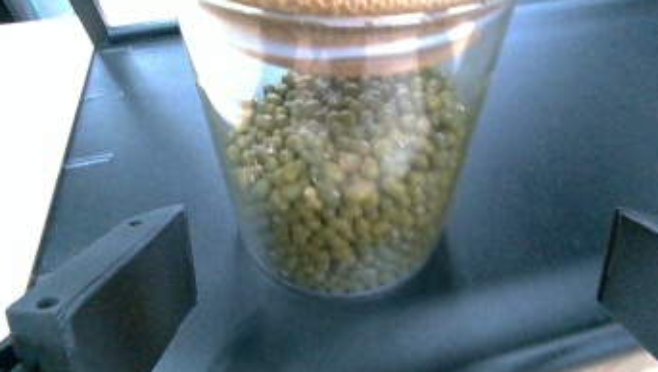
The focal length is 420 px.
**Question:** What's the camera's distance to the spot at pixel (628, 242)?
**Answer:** 0.079m

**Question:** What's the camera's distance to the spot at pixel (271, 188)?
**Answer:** 0.092m

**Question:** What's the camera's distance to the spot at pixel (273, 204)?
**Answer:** 0.094m

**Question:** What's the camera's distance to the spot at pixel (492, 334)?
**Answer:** 0.107m

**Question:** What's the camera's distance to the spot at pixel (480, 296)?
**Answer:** 0.115m

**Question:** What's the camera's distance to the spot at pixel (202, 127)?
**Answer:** 0.167m

